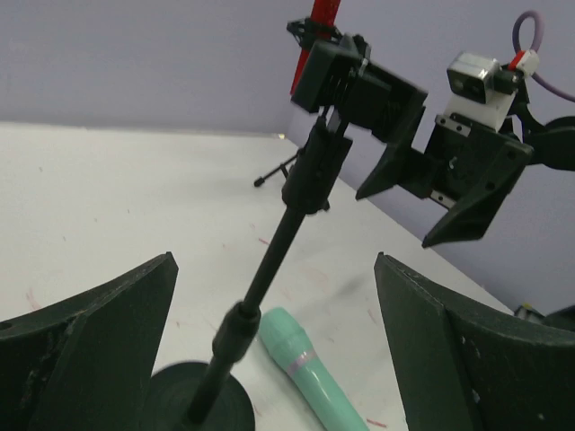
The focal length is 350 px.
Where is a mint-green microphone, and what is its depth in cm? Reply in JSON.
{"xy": [286, 341], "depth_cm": 36.3}
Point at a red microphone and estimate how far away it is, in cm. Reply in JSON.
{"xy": [318, 17], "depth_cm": 54.1}
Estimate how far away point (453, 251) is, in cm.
80.5
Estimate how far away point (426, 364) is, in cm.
9.5
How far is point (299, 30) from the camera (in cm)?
53.9
